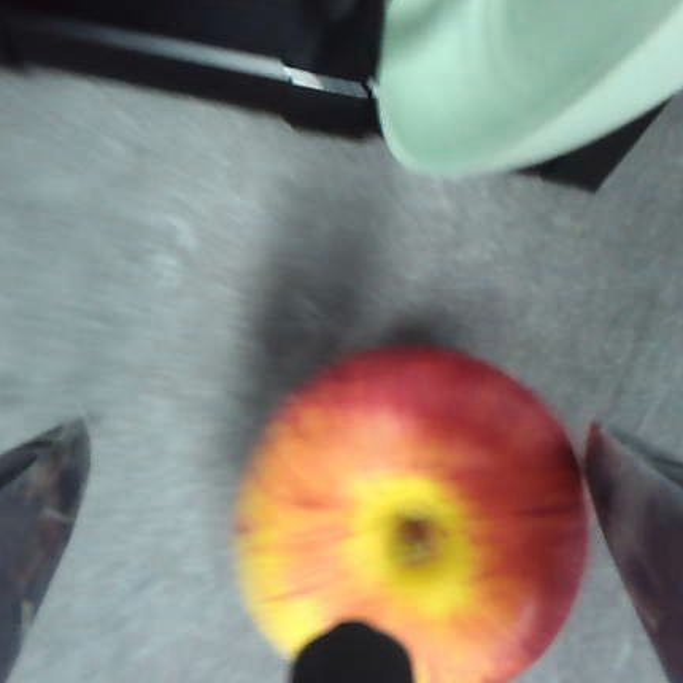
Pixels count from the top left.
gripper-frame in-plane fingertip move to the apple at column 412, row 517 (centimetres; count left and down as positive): (-1.3, 1.1)
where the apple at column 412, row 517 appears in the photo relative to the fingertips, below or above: below
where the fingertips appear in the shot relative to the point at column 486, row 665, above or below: above
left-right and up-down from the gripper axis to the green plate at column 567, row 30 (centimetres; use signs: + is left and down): (-4.3, -7.1)
